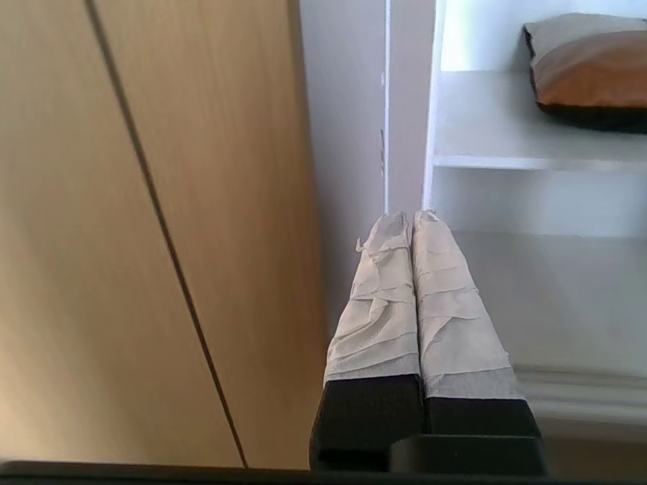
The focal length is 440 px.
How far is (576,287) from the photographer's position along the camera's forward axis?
3.463ft

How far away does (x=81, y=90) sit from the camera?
0.422 metres

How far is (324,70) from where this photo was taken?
51.1cm

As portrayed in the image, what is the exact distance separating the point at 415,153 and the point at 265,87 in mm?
236

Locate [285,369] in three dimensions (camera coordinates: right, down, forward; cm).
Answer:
(-5.2, 17.6, 61.5)

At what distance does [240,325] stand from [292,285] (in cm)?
10.1

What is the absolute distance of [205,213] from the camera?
0.481m

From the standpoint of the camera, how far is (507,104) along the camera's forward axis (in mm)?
828

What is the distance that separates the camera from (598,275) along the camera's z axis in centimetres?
108.0

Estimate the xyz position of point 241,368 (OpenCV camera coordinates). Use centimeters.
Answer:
(-11.2, 17.4, 62.0)

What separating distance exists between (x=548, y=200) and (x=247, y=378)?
0.951 metres

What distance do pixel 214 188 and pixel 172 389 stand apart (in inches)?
14.17

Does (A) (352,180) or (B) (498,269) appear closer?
(A) (352,180)

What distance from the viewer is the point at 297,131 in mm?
413

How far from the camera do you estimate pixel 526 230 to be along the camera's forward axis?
1.238 metres

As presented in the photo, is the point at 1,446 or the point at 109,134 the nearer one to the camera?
the point at 109,134

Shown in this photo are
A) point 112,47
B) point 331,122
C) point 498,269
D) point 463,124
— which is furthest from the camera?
point 498,269

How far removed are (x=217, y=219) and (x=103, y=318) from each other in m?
0.239

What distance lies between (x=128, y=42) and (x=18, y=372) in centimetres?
55.5

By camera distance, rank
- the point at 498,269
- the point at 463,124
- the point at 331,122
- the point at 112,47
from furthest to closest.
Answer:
the point at 498,269, the point at 463,124, the point at 331,122, the point at 112,47

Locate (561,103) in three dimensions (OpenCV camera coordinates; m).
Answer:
(0.364, -0.213, 0.649)

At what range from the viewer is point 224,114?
1.364 ft

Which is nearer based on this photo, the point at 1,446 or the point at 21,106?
the point at 21,106
